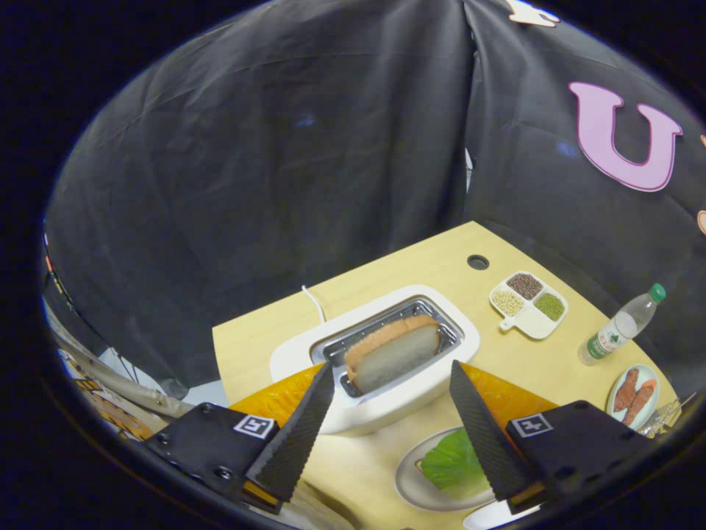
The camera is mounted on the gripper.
Operator: Tell me how far into the scene the surface at x=557, y=138 sits, measured from the camera. Use mm. Reply in plain English.
Robot: The distance between the lens and the surface at x=557, y=138 is 330 mm.
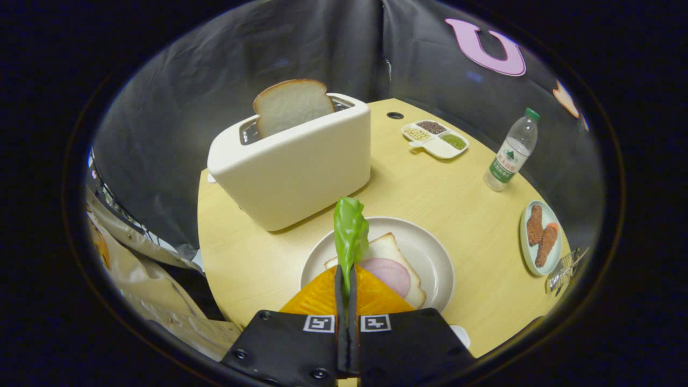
Operator: Tell me how far into the scene the surface at x=240, y=296 sits, measured from the camera. Use mm. Reply in plain English.
Robot: The distance between the lens and the surface at x=240, y=296 is 202 mm.
